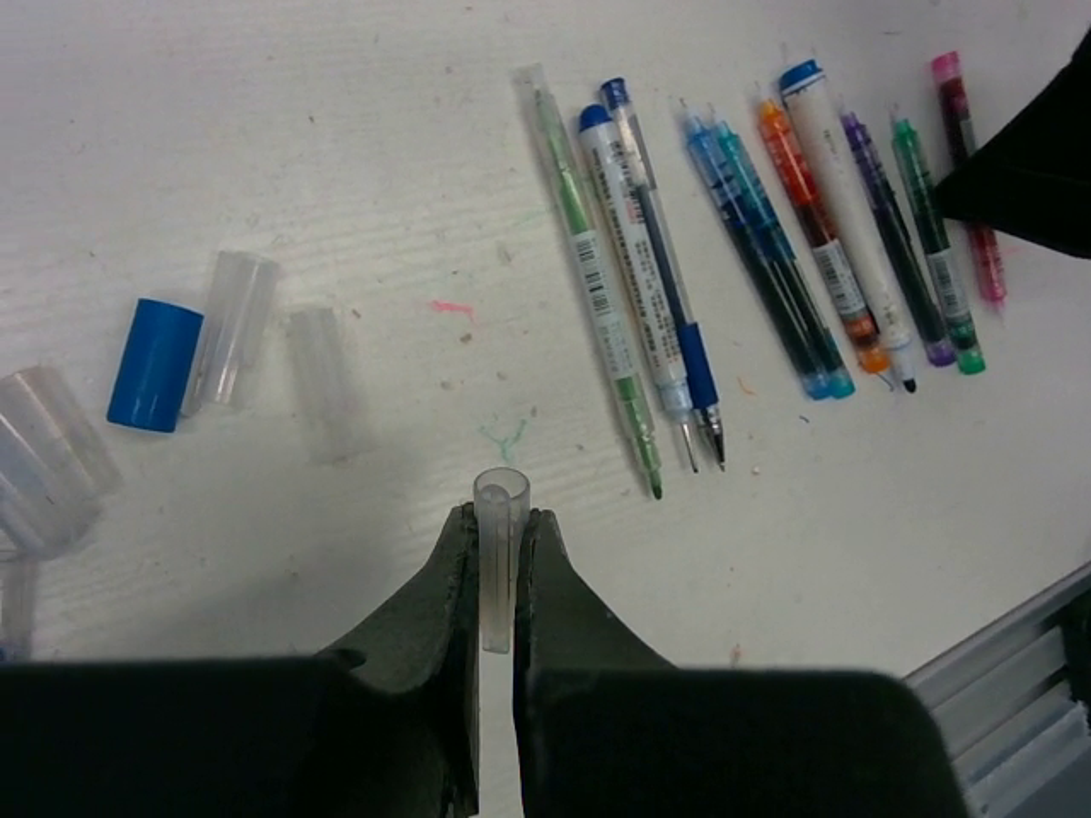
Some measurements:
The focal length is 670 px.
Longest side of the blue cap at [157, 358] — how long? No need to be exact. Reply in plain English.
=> Around 0.03 m, longest side.
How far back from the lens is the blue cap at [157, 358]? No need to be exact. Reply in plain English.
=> Maybe 0.16 m.
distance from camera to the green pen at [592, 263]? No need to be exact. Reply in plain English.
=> 0.21 m, roughly.
